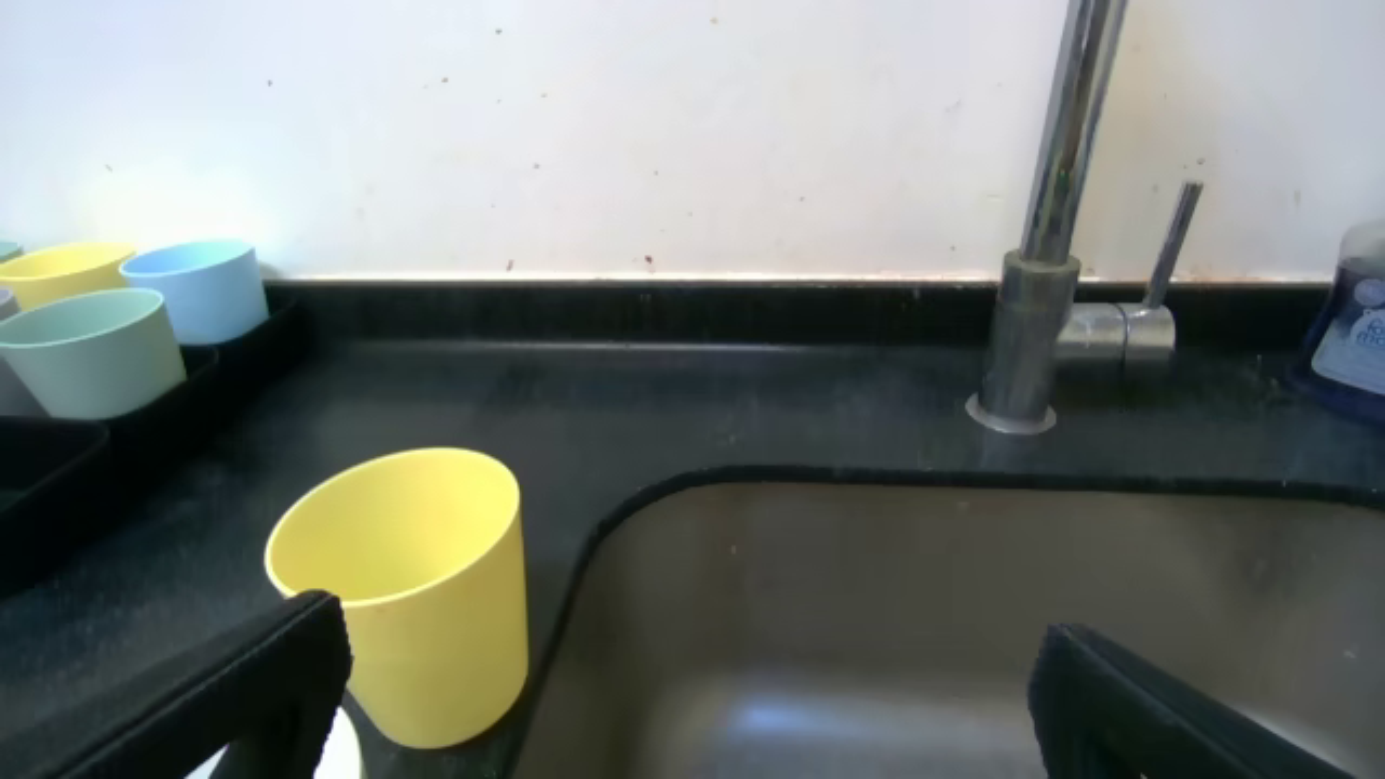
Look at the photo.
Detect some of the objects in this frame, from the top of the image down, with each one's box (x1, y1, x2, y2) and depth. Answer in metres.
metal faucet: [965, 0, 1201, 435], 0.364 m
dark blue bottle: [1288, 221, 1385, 424], 0.406 m
light blue cup: [121, 240, 268, 344], 0.444 m
yellow cup: [0, 242, 136, 312], 0.433 m
light green cup: [0, 290, 186, 420], 0.360 m
black tray: [0, 418, 117, 595], 0.324 m
yellow cup: [266, 448, 528, 749], 0.263 m
brown sink: [515, 483, 1385, 779], 0.390 m

